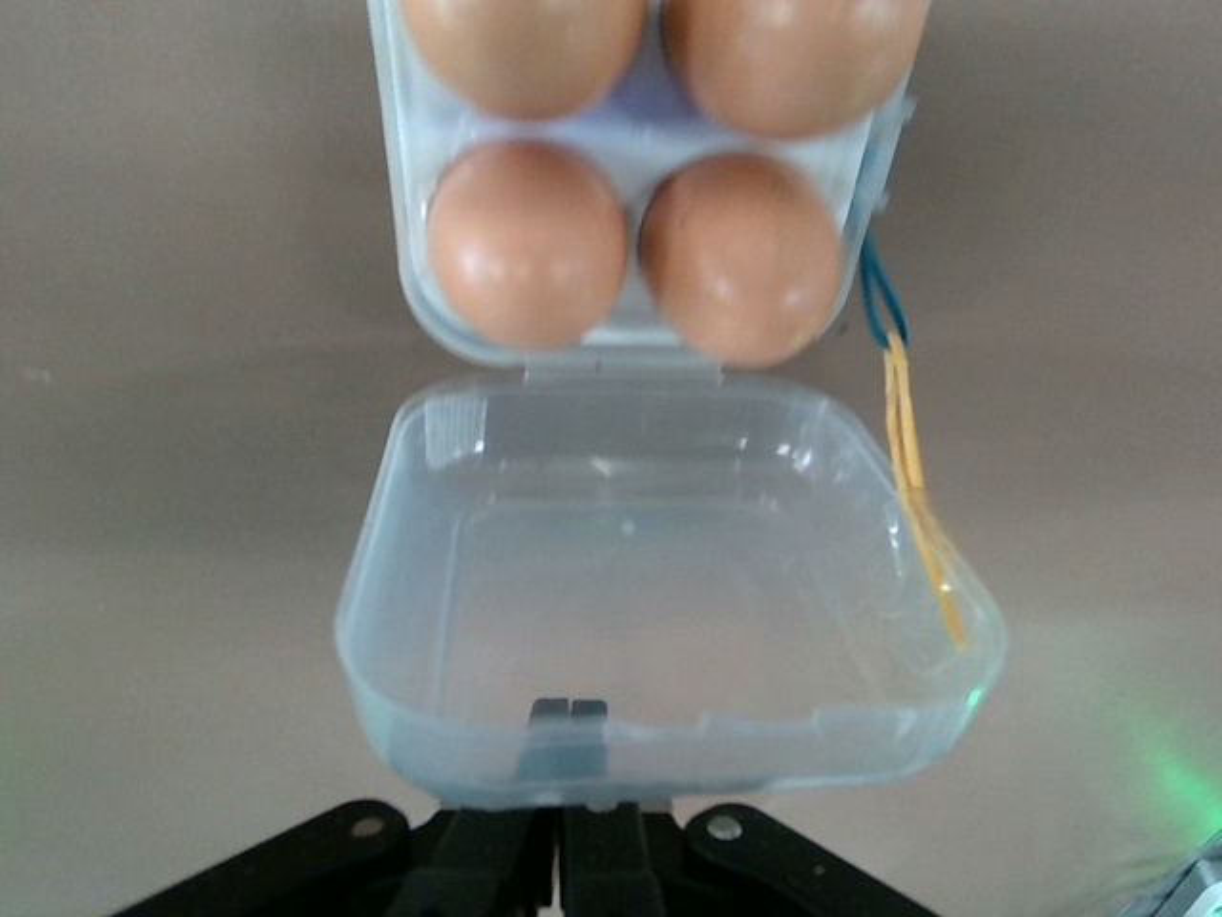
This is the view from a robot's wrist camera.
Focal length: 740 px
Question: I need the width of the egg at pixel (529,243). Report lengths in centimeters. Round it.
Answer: 4 cm.

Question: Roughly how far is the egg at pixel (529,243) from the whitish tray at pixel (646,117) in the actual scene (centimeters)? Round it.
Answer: 3 cm.

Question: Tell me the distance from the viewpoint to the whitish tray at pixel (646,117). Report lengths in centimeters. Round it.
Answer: 14 cm.

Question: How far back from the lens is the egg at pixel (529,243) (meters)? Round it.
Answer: 0.13 m.

